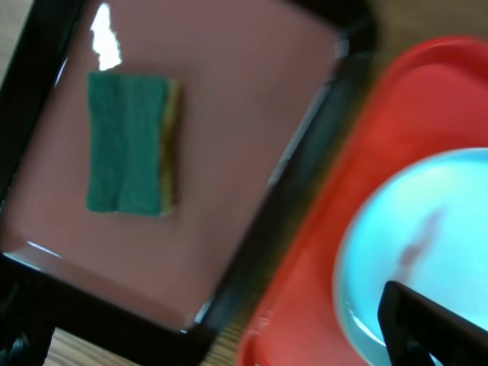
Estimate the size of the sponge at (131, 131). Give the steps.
Real size ≈ 8.9 cm
Opposite edges: (127, 212), (134, 75)
Size in pixels = √((134 − 127)² + (212 − 75)²) = 137 px
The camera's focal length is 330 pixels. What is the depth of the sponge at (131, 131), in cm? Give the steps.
Depth = focal length × real size / size in pixels = 330 × 8.9 / 137 = 21.4 cm
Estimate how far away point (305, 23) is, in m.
0.22
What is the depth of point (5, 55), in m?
0.23
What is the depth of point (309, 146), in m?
0.24
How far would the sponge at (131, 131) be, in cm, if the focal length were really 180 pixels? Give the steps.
Depth = focal length × real size / size in pixels = 180 × 8.9 / 137 = 11.7 cm
